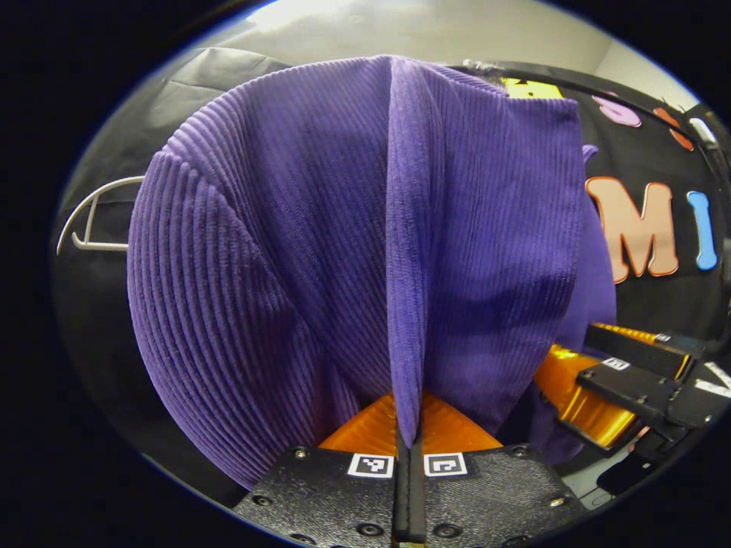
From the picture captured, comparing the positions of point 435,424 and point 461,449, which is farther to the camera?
point 435,424

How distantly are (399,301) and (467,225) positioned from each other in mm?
55

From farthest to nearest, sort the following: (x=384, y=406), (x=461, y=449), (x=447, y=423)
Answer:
(x=384, y=406)
(x=447, y=423)
(x=461, y=449)

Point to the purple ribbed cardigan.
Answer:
(319, 251)

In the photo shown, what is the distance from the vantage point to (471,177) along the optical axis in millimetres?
101

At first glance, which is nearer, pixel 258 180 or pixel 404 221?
pixel 404 221

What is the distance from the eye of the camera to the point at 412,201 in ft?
0.284

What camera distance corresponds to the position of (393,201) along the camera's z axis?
0.088 m

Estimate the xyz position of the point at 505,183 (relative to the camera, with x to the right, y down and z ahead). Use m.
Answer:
(0.066, -0.051, 0.097)

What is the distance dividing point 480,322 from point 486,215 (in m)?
0.064

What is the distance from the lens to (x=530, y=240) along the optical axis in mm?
97

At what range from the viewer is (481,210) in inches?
4.12

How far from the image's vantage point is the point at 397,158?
0.282 feet

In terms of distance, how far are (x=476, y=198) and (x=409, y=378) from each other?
100mm

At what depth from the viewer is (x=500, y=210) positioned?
0.332 feet

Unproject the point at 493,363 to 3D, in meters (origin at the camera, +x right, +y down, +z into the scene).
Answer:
(0.071, 0.059, 0.117)

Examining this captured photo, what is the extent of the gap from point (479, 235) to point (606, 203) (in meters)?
0.539

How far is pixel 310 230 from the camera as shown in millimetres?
119
